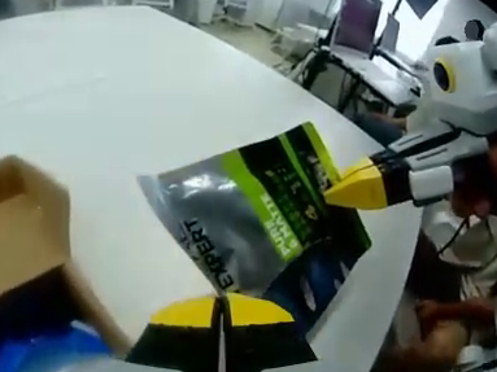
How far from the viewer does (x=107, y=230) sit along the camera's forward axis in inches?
9.21

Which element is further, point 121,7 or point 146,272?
point 121,7

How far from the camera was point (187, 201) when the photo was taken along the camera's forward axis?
0.133 meters

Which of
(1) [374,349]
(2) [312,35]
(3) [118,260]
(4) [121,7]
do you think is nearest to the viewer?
(3) [118,260]

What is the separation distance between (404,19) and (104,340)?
4678 millimetres

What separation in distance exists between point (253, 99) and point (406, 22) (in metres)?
4.220

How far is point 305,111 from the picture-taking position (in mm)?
585

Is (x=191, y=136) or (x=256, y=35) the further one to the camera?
(x=256, y=35)

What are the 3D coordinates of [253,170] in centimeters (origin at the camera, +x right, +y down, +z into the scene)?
(0.3, -1.0, 16.8)

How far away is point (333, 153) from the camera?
1.597 ft

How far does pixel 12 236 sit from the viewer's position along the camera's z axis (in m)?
0.140

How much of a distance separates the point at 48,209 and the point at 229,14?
4822mm

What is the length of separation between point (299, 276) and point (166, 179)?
95 millimetres

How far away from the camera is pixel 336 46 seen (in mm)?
685

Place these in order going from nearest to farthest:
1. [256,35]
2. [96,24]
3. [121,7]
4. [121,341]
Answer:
1. [121,341]
2. [96,24]
3. [121,7]
4. [256,35]

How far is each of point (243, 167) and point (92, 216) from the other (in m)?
0.170

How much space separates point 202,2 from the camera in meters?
3.302

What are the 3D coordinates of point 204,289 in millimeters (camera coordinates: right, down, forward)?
(-38, 93, 232)

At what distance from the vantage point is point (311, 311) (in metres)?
0.155

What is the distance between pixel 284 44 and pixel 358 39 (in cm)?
171.9

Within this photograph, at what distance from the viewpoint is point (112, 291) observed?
19.7 centimetres

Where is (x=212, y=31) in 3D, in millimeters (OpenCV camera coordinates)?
(-468, -2138, 3350)

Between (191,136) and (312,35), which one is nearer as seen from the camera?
(191,136)
